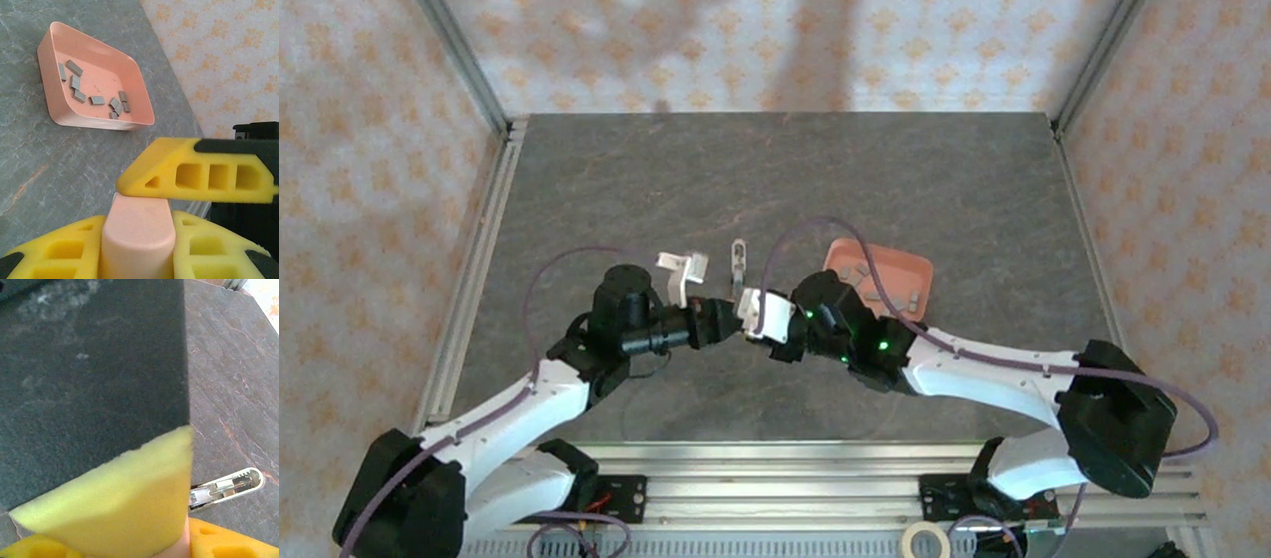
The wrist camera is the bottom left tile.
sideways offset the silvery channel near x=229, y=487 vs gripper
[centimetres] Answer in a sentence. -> The TCP must translate sideways to align with the silvery channel near x=229, y=487, by 8.9 cm right.
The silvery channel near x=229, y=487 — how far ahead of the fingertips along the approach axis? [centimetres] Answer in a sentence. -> The approach-axis offset between the TCP and the silvery channel near x=229, y=487 is 14.7 cm.
